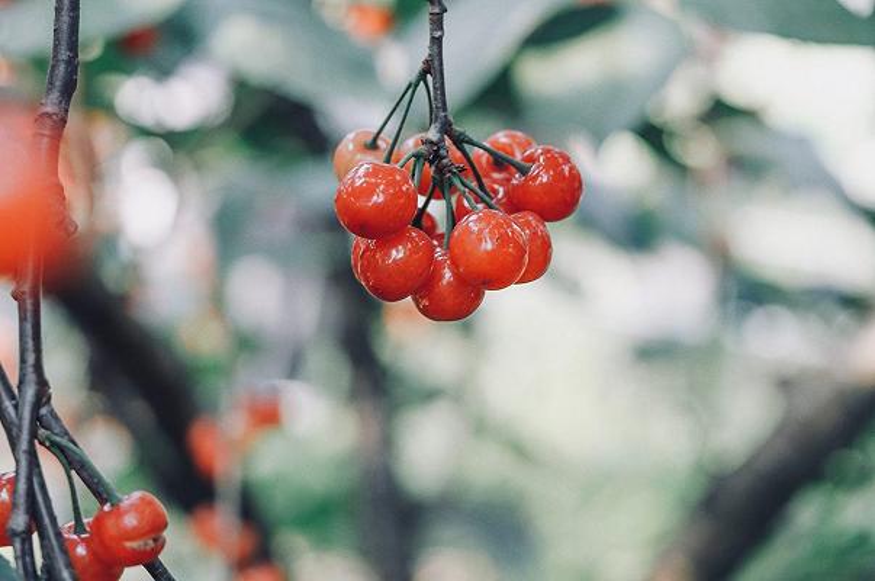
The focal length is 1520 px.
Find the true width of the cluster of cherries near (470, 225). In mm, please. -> Approx. 48 mm.
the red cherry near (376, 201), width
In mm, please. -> Approx. 16 mm.
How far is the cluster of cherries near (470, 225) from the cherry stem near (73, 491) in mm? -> Approx. 91 mm.
